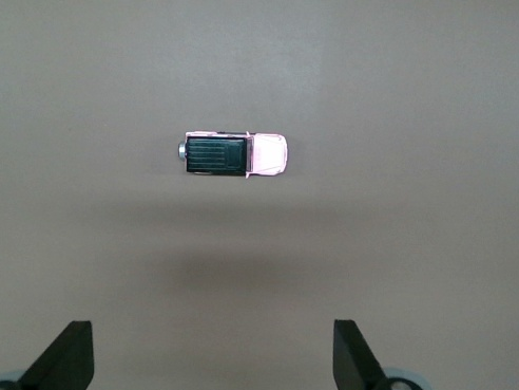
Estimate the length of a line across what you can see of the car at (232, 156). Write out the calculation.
True size ≈ 5.0 cm
Edge pixels: (232, 174), (233, 132)
Size in the image = √((233 - 232)² + (174 - 132)²) = 42 px
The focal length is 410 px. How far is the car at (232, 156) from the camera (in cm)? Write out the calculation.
Distance = focal length · true size / size in the image = 410 · 5.0 / 42 = 48.8 cm
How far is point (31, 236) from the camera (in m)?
0.542
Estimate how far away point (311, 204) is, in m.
0.534
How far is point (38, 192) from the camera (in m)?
0.535
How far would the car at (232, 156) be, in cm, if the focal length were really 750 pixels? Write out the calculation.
Distance = focal length · true size / size in the image = 750 · 5.0 / 42 = 89.3 cm
